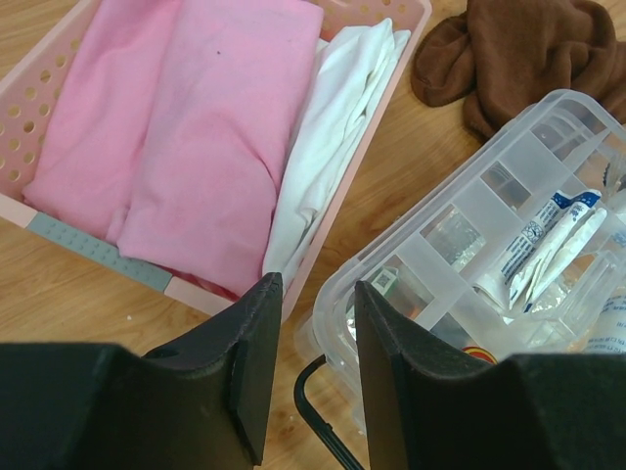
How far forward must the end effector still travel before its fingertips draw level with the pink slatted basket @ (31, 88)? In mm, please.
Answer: 137mm in the pointing direction.
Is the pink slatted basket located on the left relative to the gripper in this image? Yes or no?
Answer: yes
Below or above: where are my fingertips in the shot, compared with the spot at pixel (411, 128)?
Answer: In the shot, the fingertips are below the spot at pixel (411, 128).
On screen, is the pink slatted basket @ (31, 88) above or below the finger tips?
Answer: In the photo, the pink slatted basket @ (31, 88) is above the finger tips.
